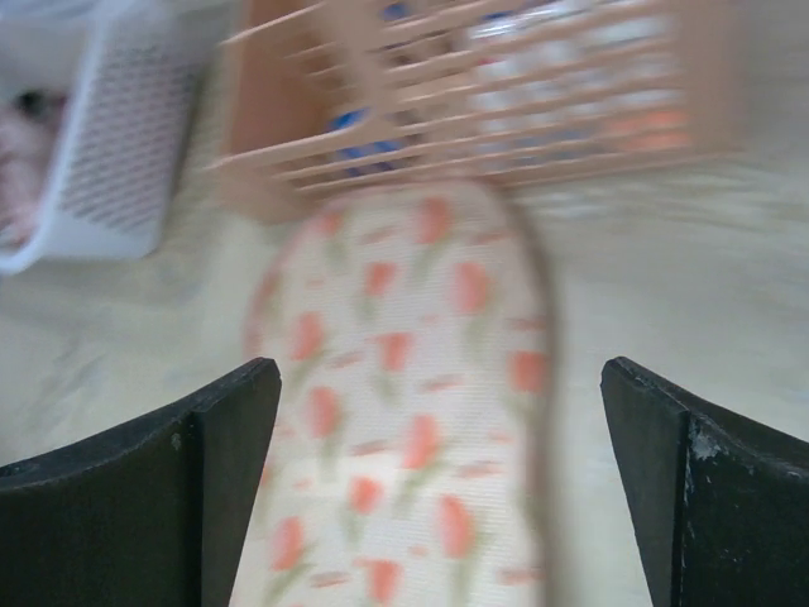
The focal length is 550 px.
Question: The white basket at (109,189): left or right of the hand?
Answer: left

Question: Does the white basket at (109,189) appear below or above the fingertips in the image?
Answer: above

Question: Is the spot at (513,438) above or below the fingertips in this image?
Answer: below

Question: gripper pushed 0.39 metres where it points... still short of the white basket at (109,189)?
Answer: no

